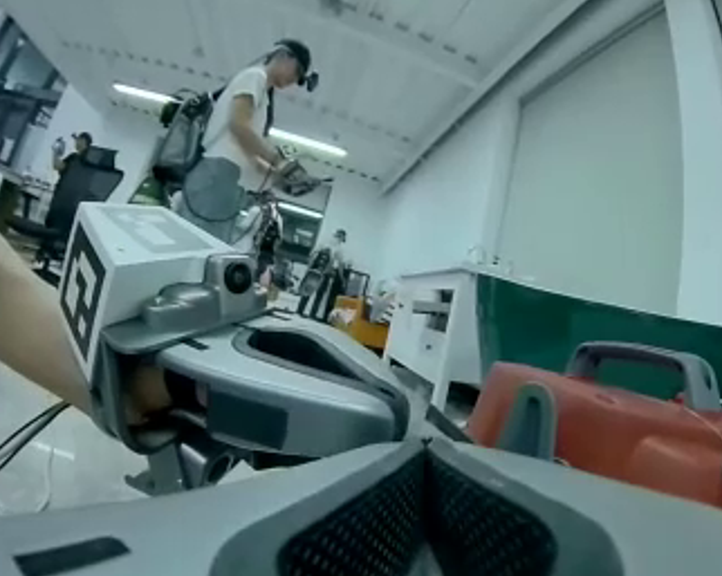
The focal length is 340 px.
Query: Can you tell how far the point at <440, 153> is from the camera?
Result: 3.81 meters, roughly.
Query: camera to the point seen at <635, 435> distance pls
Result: About 0.13 meters.
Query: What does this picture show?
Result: It shows a bright indoor workspace seen past grey gripper parts, with a standing person, a red case with a grey handle and white furniture.
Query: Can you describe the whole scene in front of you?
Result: You are in a white-walled room with strip lights on the ceiling, and grey gripper hardware fills the foreground, including one with a white marker cube on it. A person in a white top and dark cap stands on the left holding a device, with other people further back. On the right are a red case with a grey handle, a dark green panel and a white piece of furniture.
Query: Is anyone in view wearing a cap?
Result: Yes, someone is.
